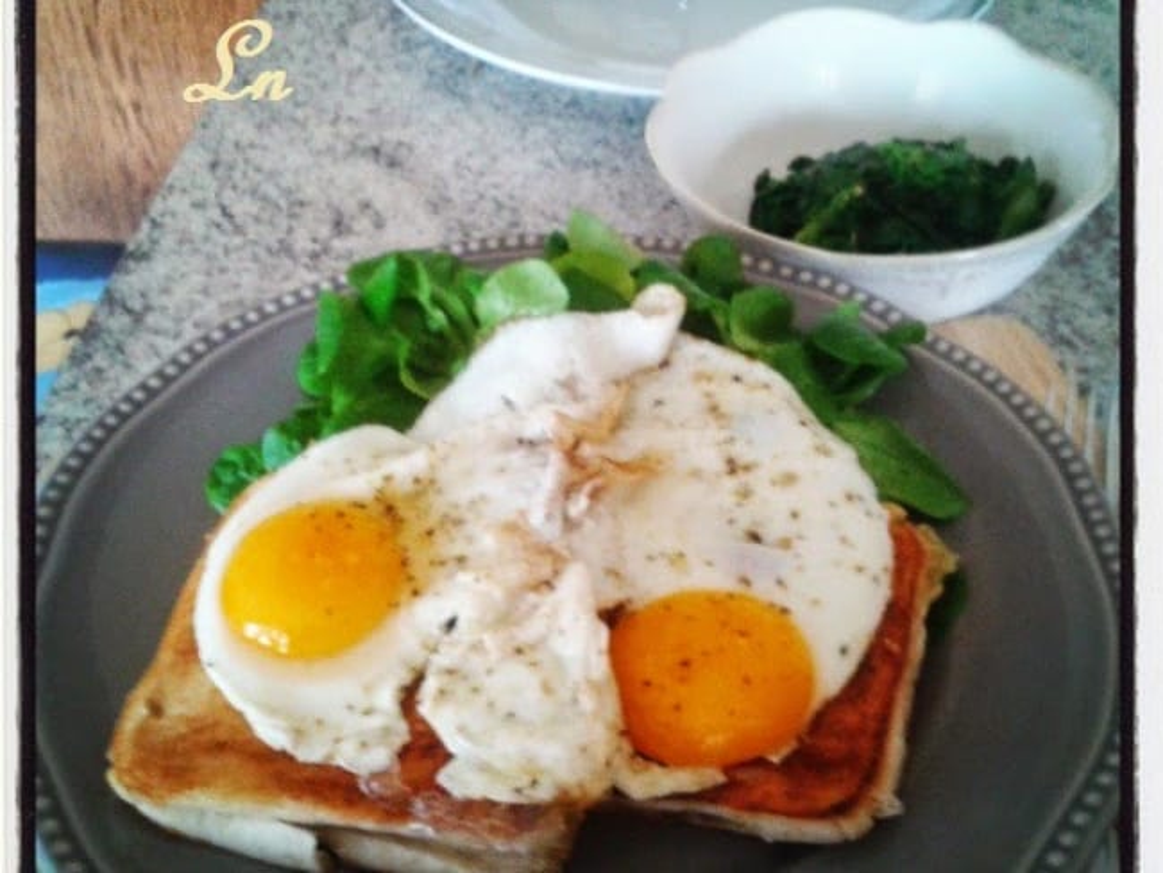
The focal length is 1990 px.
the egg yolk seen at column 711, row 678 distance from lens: 41.1 cm
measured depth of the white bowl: 52.6 cm
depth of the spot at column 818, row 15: 51.1 cm
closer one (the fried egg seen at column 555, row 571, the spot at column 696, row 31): the fried egg seen at column 555, row 571
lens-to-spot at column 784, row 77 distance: 52.1 cm
